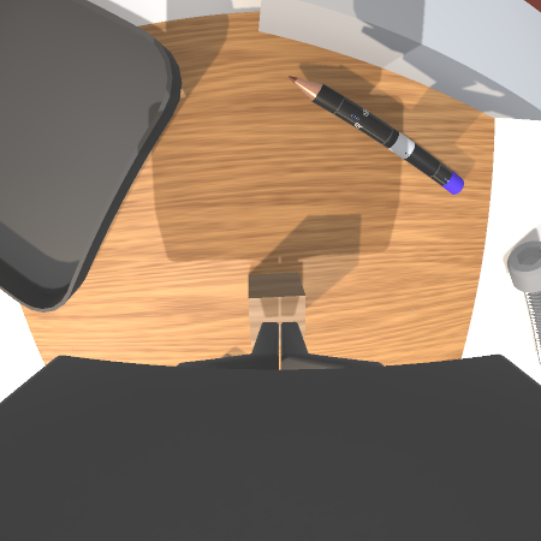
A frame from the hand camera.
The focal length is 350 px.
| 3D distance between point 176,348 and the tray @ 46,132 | 133 millimetres |
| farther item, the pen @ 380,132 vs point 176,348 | point 176,348 |
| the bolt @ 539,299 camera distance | 169 millimetres |
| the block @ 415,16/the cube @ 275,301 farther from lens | the cube |
